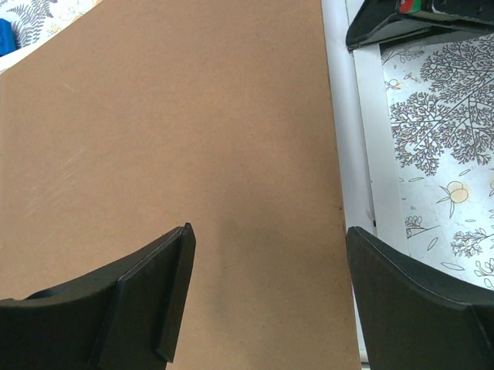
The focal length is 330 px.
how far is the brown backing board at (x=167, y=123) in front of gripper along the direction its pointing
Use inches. 5.8
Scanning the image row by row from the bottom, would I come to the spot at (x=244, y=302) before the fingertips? yes
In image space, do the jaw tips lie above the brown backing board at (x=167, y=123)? no
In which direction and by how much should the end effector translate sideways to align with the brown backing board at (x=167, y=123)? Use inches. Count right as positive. -3.6
